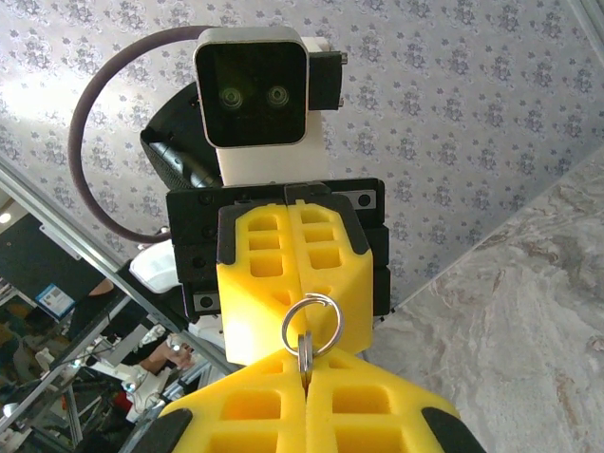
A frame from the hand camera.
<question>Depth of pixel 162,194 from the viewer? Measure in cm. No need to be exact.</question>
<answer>about 75 cm</answer>
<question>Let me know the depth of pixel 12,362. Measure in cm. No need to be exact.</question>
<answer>about 322 cm</answer>
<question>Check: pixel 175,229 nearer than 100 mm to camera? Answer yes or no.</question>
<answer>no</answer>
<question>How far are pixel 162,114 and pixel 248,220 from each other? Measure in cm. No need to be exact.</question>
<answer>about 12 cm</answer>
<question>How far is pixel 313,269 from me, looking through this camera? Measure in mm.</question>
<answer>about 115 mm</answer>
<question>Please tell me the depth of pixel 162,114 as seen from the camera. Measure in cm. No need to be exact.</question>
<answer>about 22 cm</answer>
